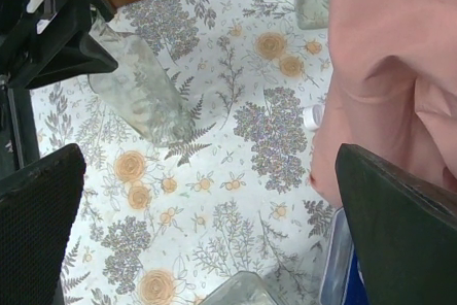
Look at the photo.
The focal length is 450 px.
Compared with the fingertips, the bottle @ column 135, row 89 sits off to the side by 74 mm to the left.
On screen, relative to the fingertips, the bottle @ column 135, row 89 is higher.
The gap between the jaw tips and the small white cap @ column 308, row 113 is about 379 mm.
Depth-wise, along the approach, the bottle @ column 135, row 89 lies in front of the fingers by 195 mm.
